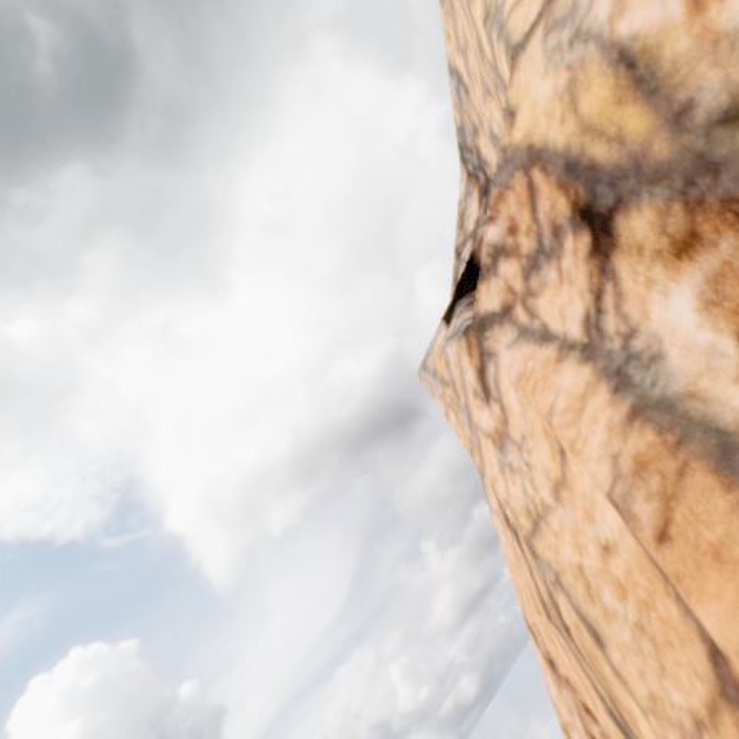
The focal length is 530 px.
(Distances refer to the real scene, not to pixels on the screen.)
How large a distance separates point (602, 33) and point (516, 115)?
0.75 metres

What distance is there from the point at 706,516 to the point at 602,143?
171cm

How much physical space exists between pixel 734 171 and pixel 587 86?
2.83ft

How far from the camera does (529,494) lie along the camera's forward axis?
13.2 feet

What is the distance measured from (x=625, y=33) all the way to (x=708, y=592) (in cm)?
229

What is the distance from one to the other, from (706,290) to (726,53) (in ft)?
2.90

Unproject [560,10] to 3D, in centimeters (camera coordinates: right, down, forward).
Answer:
(96, -178, 256)

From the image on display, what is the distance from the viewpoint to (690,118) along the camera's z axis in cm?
207

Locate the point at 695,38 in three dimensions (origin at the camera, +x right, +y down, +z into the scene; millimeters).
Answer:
(1218, -1232, 1937)

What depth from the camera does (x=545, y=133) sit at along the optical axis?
2.84 m

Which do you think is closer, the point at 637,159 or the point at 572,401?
the point at 637,159

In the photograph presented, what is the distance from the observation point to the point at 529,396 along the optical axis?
11.1 ft

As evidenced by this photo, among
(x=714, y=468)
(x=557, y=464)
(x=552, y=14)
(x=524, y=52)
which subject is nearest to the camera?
(x=714, y=468)

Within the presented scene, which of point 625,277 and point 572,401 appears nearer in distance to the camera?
point 625,277

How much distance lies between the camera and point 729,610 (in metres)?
2.05

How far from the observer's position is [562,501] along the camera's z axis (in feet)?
11.4

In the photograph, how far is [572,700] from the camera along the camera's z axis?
7.35 meters

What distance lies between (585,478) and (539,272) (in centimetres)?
123

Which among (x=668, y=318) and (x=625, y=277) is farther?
(x=625, y=277)

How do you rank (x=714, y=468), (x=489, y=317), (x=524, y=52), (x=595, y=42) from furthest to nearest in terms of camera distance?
(x=489, y=317), (x=524, y=52), (x=595, y=42), (x=714, y=468)

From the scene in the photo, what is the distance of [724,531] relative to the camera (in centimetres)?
212

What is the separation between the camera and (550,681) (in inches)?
321

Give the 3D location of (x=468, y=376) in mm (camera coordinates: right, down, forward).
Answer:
(891, 49, 4706)
